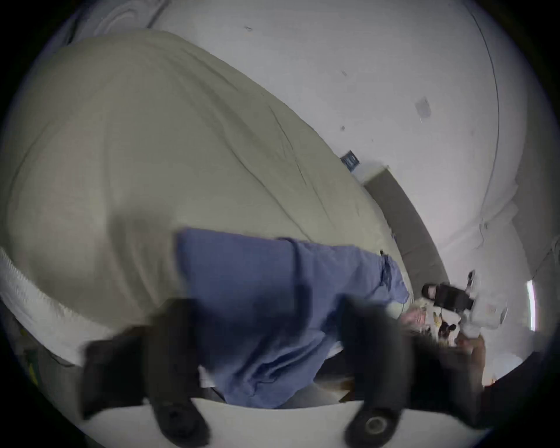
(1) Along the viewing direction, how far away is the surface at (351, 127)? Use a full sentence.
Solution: Seen from the camera, the surface at (351, 127) lies at a depth of 107.7cm.
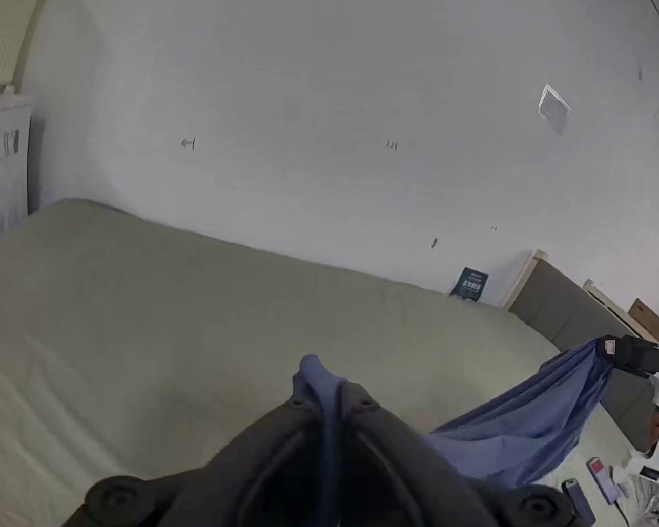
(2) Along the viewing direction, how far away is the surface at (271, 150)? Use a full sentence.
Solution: Seen from the camera, the surface at (271, 150) lies at a depth of 87.2cm.
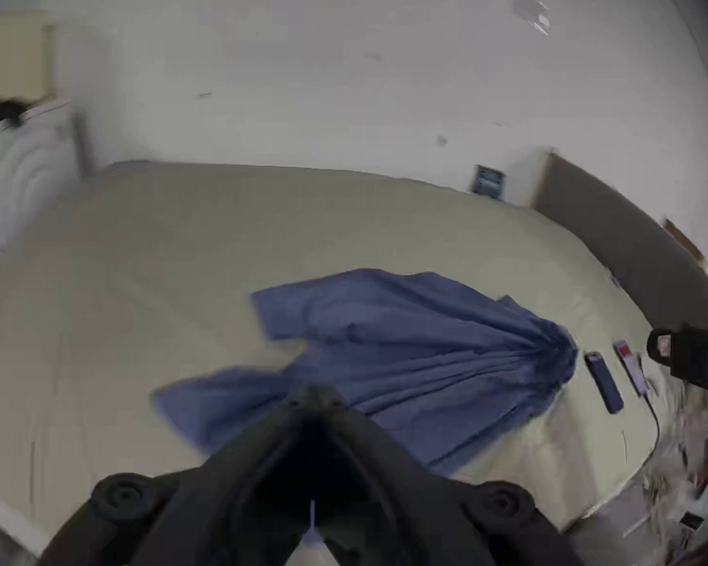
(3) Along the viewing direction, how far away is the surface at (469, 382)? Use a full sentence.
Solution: Seen from the camera, the surface at (469, 382) lies at a depth of 34.8cm.
